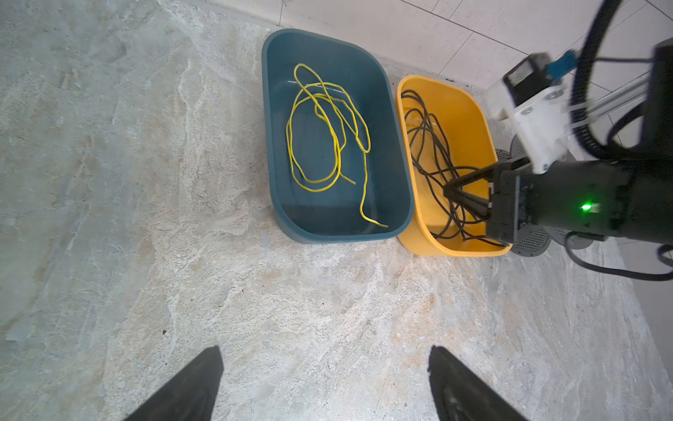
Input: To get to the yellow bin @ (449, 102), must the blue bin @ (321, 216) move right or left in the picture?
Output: right
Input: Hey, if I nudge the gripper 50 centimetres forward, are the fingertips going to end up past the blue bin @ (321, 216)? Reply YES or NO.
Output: YES
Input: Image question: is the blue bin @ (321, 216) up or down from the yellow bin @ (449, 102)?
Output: down
